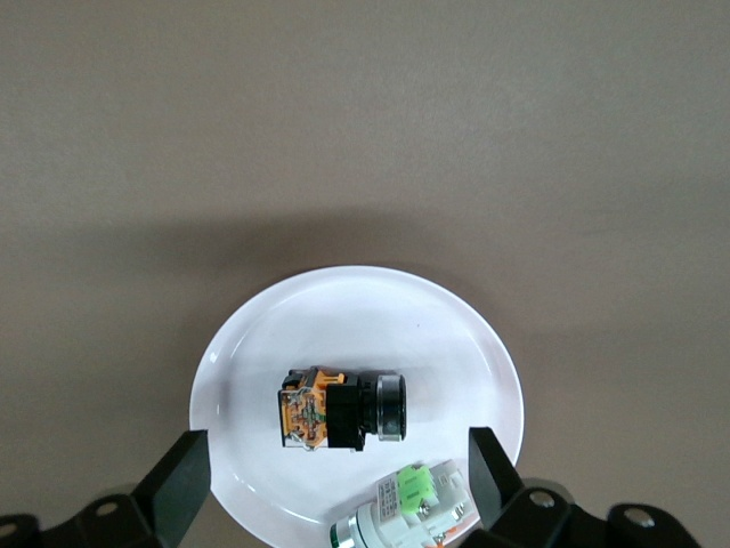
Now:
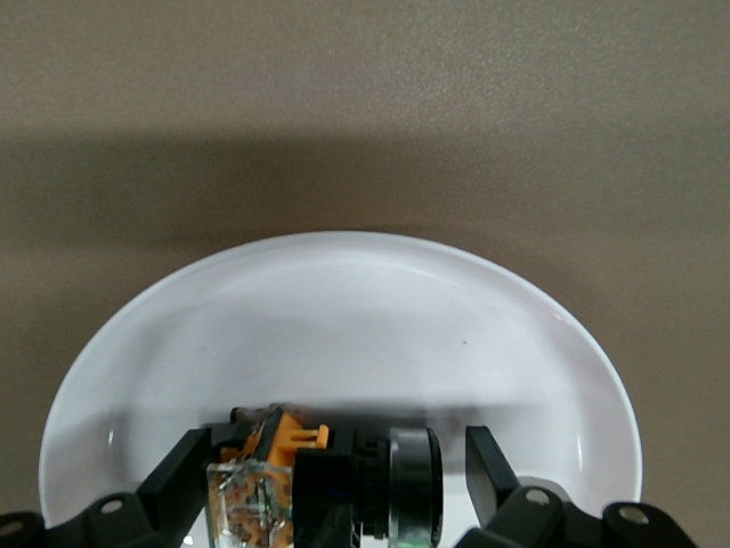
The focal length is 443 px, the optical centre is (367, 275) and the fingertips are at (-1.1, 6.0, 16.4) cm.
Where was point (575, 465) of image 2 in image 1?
[485, 395]
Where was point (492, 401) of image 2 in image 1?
[435, 358]
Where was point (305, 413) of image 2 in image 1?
[330, 370]
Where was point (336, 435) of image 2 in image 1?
[348, 378]
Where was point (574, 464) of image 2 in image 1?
[485, 394]
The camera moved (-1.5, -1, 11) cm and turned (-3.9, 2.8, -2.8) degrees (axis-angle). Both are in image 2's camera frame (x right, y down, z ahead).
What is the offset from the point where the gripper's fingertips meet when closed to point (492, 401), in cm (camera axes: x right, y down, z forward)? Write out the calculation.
In image 1: (435, 358)
Lens distortion: small
With the camera's turn undone = (435, 358) rotated by (3.9, -2.8, 2.8) degrees = (409, 329)
Shift in x = 409 − 492 = -83 px
Pixels from centre = 409 − 367 = 42 px
Depth = (focal length × move right − pixels from centre × move ahead) ÷ shift = (443 × (-1.5) − 42 × 11) ÷ (-83) = (-664.5 − 462) ÷ (-83) = -1126.5 ÷ (-83) = 13.6 cm
Right of the camera = (x − centre x) × depth ÷ focal length = (492 − 367) × 13.6 ÷ 443 = 3.8 cm
Down from the camera = (y − centre y) × depth ÷ focal length = (401 − 275) × 13.6 ÷ 443 = 3.9 cm
From the fingertips = (right, down, depth) − fingertips = (3.8, 3.9, 13.6) − (-1.1, 6.0, 16.4) = (4.9, -2.1, -2.8) cm
Would the fingertips close on that exact spot? no
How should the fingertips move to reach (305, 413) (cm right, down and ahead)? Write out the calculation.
In image 1: (330, 370)
Lens distortion: small
With the camera's turn undone = (330, 370) rotated by (3.9, -2.8, 2.8) degrees = (305, 337)
Shift in y = 337 − 413 = -76 px
Pixels from centre = 337 − 275 = 62 px
Depth = (focal length × move down − pixels from centre × move ahead) ÷ shift = (443 × (-1) − 62 × 11) ÷ (-76) = (-443 − 682) ÷ (-76) = -1125 ÷ (-76) = 14.8 cm
Right of the camera = (x − centre x) × depth ÷ focal length = (305 − 367) × 14.8 ÷ 443 = -2.1 cm
Down from the camera = (y − centre y) × depth ÷ focal length = (413 − 275) × 14.8 ÷ 443 = 4.6 cm
From the fingertips = (right, down, depth) − fingertips = (-2.1, 4.6, 14.8) − (-1.1, 6.0, 16.4) = (-1.0, -1.4, -1.6) cm
Would the fingertips close on that exact spot? maybe
